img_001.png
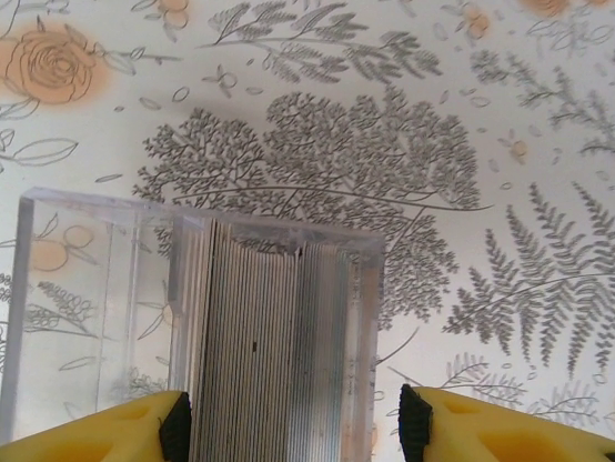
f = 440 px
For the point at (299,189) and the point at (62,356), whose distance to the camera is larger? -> The point at (299,189)
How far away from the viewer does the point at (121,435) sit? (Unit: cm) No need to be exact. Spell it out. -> Seven centimetres
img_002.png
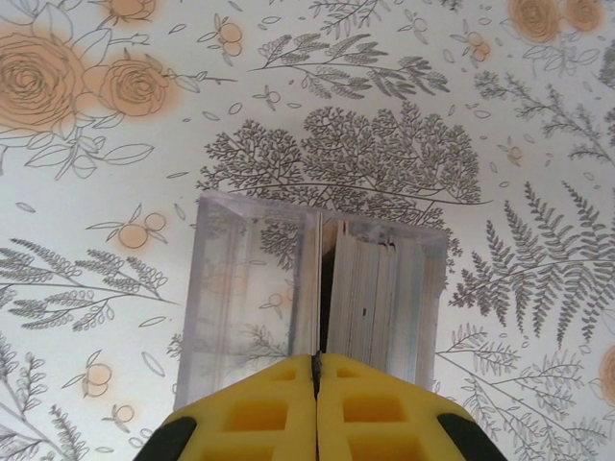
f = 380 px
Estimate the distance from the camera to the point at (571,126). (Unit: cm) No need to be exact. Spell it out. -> Twenty-four centimetres
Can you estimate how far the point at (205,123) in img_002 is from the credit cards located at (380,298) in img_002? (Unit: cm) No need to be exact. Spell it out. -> Eleven centimetres
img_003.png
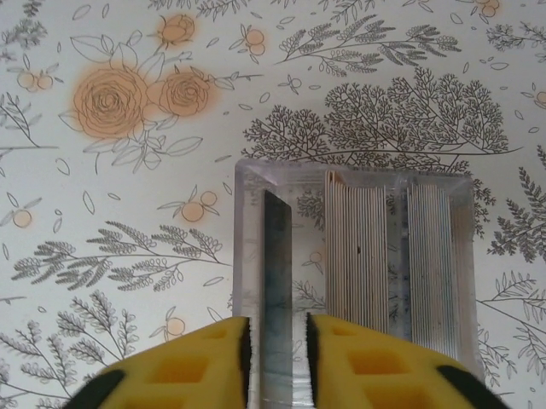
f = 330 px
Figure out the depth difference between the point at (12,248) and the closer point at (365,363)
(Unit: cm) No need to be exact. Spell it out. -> Ten centimetres
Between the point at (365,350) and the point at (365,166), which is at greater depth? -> The point at (365,166)
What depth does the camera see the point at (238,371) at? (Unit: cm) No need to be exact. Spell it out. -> Eight centimetres
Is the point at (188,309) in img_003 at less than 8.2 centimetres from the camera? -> No
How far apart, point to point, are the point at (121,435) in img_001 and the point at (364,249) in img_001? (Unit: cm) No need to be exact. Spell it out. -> Fourteen centimetres
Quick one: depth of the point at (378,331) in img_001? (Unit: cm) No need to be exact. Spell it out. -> Nineteen centimetres
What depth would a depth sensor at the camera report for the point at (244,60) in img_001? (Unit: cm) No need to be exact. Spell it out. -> Eighteen centimetres
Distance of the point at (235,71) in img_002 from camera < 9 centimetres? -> No
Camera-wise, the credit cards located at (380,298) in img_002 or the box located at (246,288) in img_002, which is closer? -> The credit cards
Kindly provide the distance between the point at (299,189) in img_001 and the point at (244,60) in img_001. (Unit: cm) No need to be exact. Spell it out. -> Six centimetres
